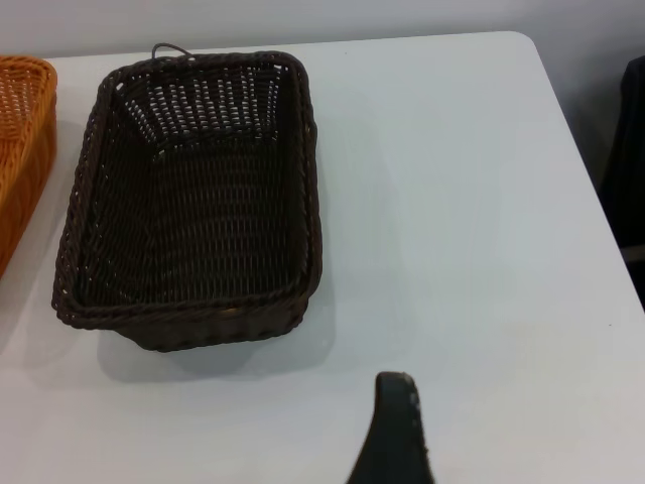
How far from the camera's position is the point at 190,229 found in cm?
57.9

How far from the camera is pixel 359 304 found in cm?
53.0

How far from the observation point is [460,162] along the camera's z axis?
2.027ft

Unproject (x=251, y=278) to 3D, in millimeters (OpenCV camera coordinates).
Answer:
(-59, 28, 548)

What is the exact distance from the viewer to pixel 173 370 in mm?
500

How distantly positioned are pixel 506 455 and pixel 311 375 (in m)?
0.16

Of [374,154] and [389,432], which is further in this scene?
[374,154]

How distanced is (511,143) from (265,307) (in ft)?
1.12

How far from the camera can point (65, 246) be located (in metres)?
0.47

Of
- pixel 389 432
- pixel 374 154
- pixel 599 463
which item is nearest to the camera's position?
pixel 389 432

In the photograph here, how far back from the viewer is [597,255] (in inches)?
21.85

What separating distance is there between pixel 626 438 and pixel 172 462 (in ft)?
1.11

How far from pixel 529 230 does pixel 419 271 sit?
11.4 cm

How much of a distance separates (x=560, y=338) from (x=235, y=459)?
279 millimetres

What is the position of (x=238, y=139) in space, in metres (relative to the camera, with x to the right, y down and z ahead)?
(-0.082, -0.113, 0.641)

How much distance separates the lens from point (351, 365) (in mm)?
499

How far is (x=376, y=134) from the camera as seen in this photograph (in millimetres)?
642

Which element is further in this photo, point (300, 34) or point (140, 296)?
point (300, 34)

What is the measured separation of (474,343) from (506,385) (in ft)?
0.14

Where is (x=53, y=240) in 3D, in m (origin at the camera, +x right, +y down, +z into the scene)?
(-0.245, -0.006, 0.575)

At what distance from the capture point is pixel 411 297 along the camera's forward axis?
20.98 inches

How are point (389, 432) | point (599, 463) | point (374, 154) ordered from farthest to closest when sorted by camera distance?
point (374, 154)
point (599, 463)
point (389, 432)

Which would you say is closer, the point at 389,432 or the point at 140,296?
the point at 389,432
